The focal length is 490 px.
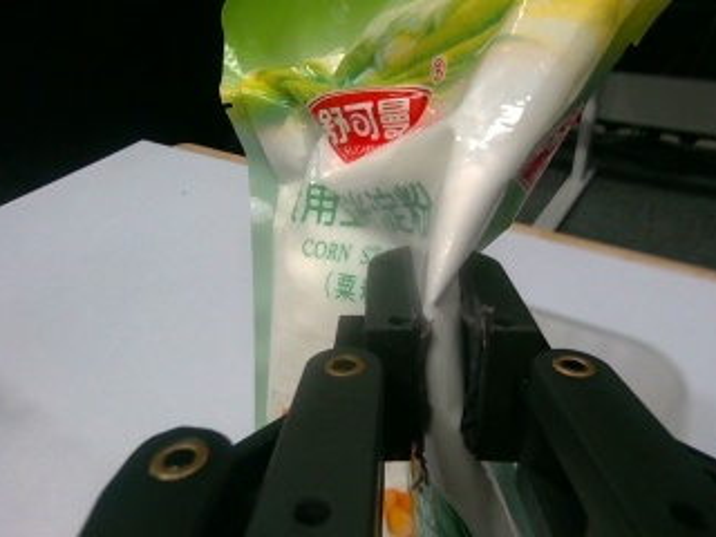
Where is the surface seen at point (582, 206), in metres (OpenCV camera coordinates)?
(0.782, -0.214, 1.650)

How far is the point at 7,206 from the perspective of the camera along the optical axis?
597mm

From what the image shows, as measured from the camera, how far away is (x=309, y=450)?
0.181 ft

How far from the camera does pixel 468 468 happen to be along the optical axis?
0.270 ft

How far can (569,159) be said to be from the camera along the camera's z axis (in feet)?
6.348

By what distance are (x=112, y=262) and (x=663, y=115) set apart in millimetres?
1686

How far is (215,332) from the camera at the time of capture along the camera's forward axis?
1.265ft

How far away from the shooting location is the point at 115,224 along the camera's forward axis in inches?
21.10

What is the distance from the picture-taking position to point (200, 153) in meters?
0.667

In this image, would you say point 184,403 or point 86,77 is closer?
point 184,403

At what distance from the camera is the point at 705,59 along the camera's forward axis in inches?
56.90

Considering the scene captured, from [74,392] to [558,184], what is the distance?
5.814 ft

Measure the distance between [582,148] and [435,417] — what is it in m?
1.853

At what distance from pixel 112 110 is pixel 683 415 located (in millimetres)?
986

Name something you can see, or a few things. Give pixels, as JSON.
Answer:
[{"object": "bag", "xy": [356, 224]}]

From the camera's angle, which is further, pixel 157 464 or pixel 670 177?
pixel 670 177

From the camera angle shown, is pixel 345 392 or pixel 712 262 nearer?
pixel 345 392

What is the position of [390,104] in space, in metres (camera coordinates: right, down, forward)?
(0.006, -0.031, 0.092)
